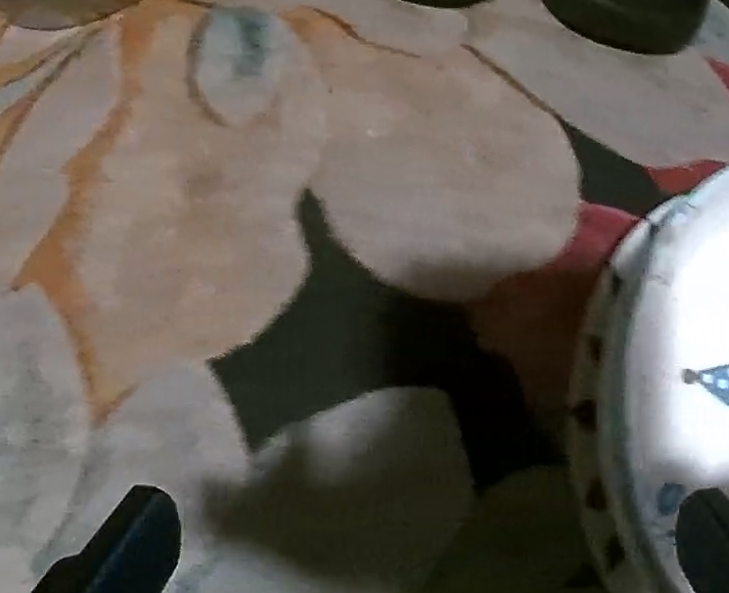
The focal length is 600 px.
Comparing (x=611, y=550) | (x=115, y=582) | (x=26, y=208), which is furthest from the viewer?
(x=26, y=208)

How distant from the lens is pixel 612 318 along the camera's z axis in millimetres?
165

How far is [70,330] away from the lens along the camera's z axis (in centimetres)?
20.6

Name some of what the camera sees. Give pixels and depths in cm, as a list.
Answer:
- floral rug [203, 217]: 22.3 cm

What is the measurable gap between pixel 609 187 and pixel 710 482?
12.8cm

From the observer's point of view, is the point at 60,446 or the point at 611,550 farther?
the point at 60,446

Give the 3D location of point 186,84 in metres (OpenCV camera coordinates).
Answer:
(-0.079, -0.092, 0.246)

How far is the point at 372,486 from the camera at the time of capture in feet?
0.625

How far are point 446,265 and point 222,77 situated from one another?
5.07 inches

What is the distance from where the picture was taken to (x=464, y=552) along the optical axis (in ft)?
0.600

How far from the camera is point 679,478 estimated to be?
0.163 meters

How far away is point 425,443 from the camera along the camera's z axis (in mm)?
196

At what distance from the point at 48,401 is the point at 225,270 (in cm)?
8.3

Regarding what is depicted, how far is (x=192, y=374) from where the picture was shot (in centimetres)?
20.2

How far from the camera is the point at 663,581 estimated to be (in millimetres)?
129

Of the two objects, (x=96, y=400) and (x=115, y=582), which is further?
(x=96, y=400)

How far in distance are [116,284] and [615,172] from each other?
206 millimetres

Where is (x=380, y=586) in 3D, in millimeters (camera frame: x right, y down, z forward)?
(3, 93, 179)
